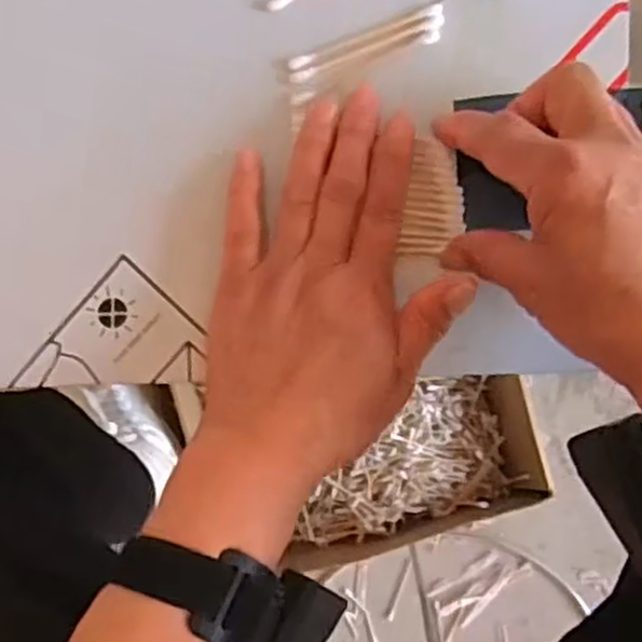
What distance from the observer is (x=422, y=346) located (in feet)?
1.122

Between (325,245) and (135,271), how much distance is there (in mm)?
93

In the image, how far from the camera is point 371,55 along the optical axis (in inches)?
14.65

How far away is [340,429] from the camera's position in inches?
13.00

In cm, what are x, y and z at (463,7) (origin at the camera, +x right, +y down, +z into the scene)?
(6.3, -13.6, 37.3)

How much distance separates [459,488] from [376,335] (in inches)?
18.86

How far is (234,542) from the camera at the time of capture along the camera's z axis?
11.73 inches

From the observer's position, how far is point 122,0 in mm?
387

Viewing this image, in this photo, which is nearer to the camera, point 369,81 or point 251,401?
point 251,401

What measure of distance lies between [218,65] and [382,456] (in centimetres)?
46.3

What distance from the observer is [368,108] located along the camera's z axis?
366mm

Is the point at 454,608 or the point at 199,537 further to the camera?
the point at 454,608

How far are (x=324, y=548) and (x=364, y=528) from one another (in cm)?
5.0

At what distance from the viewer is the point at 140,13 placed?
385 mm

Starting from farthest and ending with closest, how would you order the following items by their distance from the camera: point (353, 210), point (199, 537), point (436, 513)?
point (436, 513)
point (353, 210)
point (199, 537)

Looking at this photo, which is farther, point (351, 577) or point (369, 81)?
point (351, 577)

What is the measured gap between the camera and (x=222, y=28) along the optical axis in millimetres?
381

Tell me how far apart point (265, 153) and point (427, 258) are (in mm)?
87

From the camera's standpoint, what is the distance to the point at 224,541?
0.297m

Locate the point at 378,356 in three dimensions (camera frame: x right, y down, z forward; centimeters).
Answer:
(2.4, 1.6, 33.4)

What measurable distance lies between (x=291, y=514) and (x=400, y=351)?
82mm

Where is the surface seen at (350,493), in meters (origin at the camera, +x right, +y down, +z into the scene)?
(0.029, 0.170, 0.765)

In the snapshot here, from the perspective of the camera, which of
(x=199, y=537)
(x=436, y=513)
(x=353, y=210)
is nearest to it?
(x=199, y=537)
